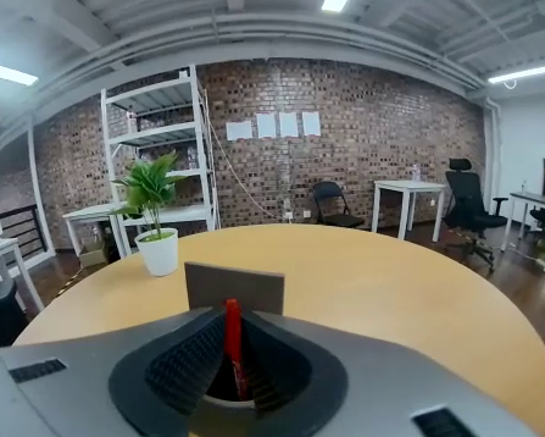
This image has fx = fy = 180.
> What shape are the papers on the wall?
The papers are rectangular.
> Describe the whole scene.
A gripper with dark, ridged fingers is over a light wooden table, with a red object between its fingers and a grey panel just beyond. A potted plant with green leaves stands near the table's left edge. Behind it are a white shelving unit, small white tables, black chairs and a brick wall with sheets of paper on it.
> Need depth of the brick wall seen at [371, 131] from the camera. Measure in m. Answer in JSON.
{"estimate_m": 2.29}
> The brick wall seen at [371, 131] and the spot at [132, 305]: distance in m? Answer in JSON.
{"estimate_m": 2.91}
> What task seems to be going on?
Gripping a thin red object
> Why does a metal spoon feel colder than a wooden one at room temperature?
Metal conducts heat away from your hand faster than wood does.
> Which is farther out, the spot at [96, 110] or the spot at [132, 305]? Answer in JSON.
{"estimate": "spot at [96, 110]"}
